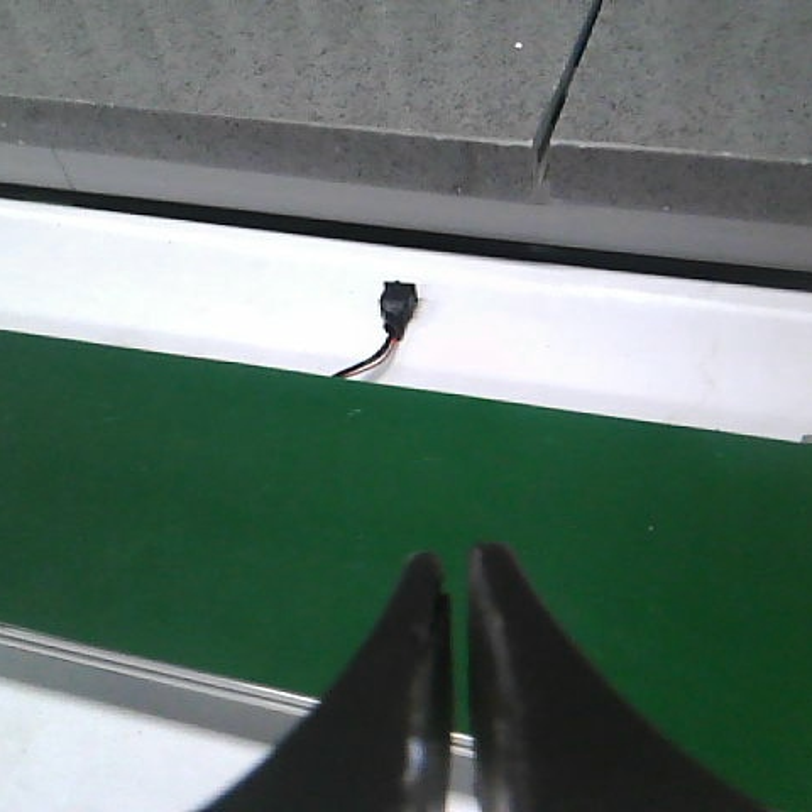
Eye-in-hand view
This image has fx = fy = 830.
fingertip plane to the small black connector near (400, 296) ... 39.8 cm
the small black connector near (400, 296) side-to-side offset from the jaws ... 3.7 cm to the left
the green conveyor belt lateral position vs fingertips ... 11.9 cm to the right
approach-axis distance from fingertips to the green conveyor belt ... 16.3 cm
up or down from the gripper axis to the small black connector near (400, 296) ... down
